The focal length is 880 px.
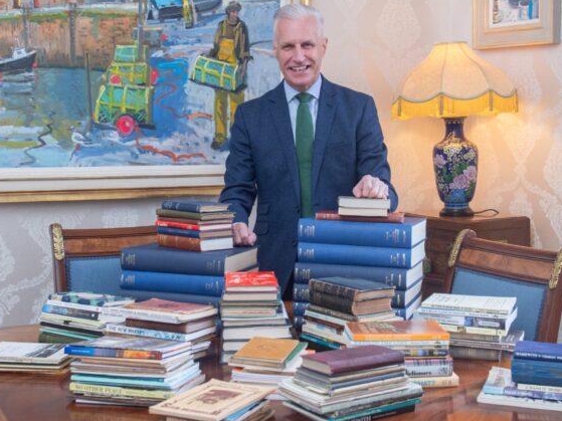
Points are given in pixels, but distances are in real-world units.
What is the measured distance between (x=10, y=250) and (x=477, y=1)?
8.02ft

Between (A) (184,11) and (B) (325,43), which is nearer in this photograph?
(B) (325,43)

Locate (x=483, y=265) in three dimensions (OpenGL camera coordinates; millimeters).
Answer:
(597, -163, -2592)

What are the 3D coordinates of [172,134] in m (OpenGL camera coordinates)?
(-0.47, 0.33, -3.81)

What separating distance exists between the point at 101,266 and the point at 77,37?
1.10 m

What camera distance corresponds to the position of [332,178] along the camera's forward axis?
10.4 feet

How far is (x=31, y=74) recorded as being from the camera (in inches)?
137

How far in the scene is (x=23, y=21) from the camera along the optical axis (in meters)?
3.45

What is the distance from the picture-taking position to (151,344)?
180 centimetres

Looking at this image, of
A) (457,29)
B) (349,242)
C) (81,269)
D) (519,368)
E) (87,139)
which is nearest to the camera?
(519,368)

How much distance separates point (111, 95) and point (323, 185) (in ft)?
3.48

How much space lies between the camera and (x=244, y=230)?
249 centimetres

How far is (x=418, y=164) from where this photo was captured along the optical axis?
4.51 metres

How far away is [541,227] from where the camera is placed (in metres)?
3.96

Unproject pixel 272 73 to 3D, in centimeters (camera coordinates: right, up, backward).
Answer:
(-4, 62, -400)

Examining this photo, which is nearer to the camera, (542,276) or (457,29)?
(542,276)

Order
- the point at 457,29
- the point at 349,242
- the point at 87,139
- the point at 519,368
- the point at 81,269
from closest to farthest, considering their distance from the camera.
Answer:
1. the point at 519,368
2. the point at 349,242
3. the point at 81,269
4. the point at 87,139
5. the point at 457,29

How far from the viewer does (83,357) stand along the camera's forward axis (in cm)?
176

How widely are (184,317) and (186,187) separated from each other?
195cm

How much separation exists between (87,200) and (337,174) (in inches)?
44.5

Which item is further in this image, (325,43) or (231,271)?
(325,43)

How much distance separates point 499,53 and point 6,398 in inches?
120

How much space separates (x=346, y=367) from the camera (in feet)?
5.24
